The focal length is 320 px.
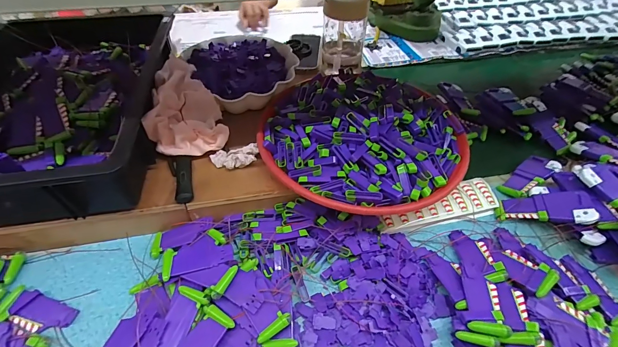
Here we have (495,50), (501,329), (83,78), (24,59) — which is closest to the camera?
(501,329)

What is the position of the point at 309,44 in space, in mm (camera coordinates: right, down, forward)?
(2, -288, 709)

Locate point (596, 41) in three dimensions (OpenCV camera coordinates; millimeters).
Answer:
(814, -373, 894)

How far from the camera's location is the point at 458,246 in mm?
442

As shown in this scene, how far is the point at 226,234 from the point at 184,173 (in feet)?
0.343

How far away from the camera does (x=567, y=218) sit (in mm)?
440

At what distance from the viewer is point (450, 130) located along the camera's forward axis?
0.489 metres

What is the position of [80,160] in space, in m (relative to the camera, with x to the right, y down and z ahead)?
(-0.326, -0.019, 0.450)

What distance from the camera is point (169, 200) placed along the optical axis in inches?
17.20

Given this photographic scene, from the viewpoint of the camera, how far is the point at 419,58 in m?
0.835

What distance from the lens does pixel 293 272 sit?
1.360 ft

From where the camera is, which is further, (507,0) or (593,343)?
(507,0)

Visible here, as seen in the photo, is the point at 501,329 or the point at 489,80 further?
the point at 489,80

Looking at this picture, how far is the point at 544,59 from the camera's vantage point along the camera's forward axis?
2.849 ft

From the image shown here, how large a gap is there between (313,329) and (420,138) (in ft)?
0.988

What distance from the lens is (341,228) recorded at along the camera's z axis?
0.432 m

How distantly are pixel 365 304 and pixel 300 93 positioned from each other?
0.338 metres

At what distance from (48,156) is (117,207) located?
5.26 inches

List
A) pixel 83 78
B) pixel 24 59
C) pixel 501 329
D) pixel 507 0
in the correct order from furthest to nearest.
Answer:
pixel 507 0 > pixel 24 59 > pixel 83 78 > pixel 501 329

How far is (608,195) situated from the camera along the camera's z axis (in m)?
0.457

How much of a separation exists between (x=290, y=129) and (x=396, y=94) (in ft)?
0.608

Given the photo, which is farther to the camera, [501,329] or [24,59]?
[24,59]

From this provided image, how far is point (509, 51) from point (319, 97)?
66.4 cm
